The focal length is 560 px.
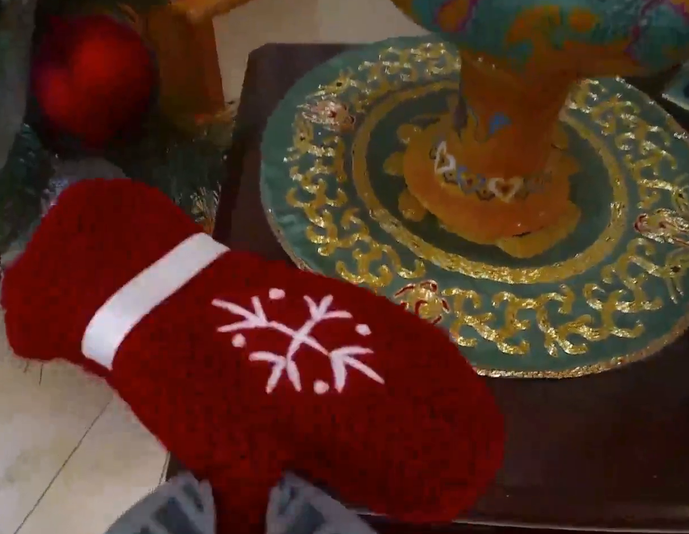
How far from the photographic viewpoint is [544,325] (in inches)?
10.42

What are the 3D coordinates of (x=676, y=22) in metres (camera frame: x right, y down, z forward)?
(0.104, -0.076, 0.173)

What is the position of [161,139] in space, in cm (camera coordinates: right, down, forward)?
(-11.8, -8.7, 35.8)

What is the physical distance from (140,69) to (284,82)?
102 mm

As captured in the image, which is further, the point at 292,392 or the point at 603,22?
the point at 603,22

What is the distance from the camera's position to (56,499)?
82.0 cm

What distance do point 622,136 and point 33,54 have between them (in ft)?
1.136

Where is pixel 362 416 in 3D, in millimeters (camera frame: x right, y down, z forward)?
(4, 28, 106)

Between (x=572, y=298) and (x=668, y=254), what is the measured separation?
0.063 m

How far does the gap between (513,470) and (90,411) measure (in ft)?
2.886

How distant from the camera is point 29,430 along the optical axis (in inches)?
34.95

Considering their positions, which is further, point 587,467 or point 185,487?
point 587,467

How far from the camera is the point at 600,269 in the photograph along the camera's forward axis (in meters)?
0.286

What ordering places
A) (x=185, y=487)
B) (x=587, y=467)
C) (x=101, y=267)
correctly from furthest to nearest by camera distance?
1. (x=587, y=467)
2. (x=101, y=267)
3. (x=185, y=487)

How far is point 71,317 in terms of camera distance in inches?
4.62

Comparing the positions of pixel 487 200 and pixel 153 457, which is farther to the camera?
pixel 153 457

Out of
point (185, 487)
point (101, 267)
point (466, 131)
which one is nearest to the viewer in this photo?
point (185, 487)

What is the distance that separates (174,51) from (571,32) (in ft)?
2.216

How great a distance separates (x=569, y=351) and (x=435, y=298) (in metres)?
0.064

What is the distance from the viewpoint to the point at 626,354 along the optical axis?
25.8 cm

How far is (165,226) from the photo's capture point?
13.6 cm

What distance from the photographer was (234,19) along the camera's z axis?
2.611 feet

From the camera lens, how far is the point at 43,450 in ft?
2.846
